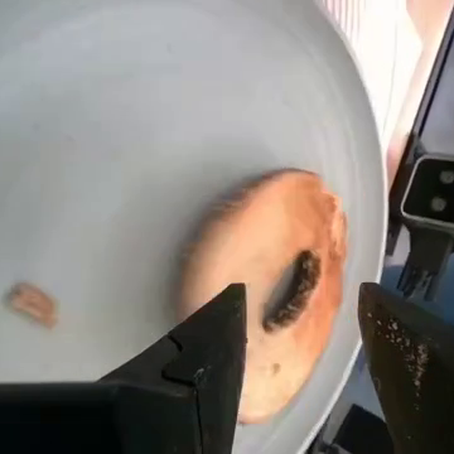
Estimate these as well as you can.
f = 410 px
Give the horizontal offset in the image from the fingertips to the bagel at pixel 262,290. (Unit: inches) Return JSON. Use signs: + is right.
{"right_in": -0.5}
